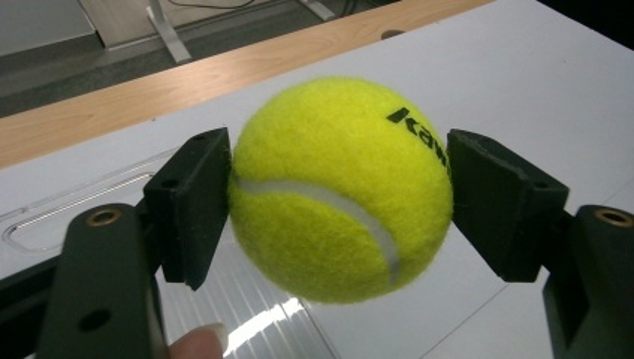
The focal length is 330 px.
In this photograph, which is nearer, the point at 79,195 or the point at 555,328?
the point at 555,328

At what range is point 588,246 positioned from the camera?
0.06m

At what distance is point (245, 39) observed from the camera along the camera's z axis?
5.009 ft

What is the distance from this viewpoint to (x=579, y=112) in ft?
1.21

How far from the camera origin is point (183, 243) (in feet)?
0.24

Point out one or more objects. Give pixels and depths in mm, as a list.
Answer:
- fuzzy yellow-green tennis ball [340,186]: 63 mm

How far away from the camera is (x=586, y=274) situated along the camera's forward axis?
60 mm

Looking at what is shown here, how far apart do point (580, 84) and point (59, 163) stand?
22.71 inches

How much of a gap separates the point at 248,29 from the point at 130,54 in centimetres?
54.5

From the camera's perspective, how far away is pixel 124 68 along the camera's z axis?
1.36m

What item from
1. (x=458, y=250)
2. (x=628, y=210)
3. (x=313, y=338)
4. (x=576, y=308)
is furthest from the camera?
(x=628, y=210)

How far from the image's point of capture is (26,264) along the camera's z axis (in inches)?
8.89

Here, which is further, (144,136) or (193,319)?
(144,136)

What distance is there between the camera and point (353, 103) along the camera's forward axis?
2.72 inches

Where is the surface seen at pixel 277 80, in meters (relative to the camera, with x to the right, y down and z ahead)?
(-0.045, -0.112, 0.363)

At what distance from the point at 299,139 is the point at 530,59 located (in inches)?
19.15

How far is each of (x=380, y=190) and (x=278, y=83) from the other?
1.054ft

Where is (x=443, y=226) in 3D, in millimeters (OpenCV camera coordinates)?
(30, 11, 77)
